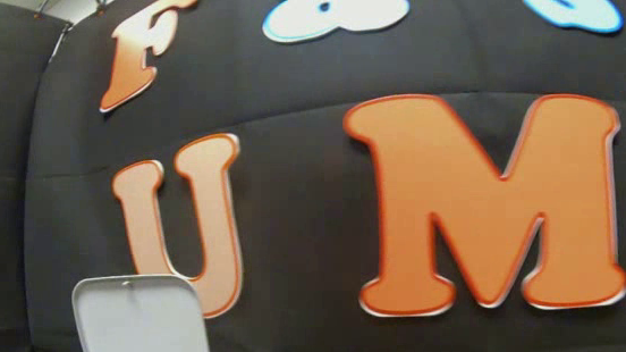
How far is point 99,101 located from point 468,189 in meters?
0.759

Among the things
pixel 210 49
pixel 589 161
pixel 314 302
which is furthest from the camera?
pixel 210 49

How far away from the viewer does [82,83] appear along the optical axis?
2.470 feet

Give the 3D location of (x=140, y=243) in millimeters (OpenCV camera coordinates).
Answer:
(-320, 126, 611)

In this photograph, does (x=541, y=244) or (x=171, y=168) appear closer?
(x=541, y=244)

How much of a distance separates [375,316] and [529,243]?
0.243 meters

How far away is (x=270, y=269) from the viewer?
0.534m

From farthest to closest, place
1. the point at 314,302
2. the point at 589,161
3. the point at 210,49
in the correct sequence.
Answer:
the point at 210,49, the point at 314,302, the point at 589,161

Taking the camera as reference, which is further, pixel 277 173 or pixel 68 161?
pixel 68 161

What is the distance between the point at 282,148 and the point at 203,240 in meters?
0.210

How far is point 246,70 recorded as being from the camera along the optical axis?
1.944ft

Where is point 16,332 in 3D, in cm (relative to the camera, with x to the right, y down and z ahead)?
(-67.4, 33.1, 54.6)

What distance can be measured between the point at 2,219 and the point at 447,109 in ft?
2.986

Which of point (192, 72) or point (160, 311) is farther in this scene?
point (192, 72)

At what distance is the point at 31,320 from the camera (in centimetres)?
60.6

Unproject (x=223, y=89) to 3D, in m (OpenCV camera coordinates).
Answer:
(-0.147, -0.175, 0.602)

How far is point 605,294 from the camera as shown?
358 millimetres

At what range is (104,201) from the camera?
2.165 ft

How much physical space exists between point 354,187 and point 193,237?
282 mm

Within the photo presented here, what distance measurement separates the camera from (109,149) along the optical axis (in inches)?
26.82

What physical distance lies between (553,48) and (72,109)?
3.159ft

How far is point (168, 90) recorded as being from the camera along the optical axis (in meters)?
0.647

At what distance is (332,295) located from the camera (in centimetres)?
49.8
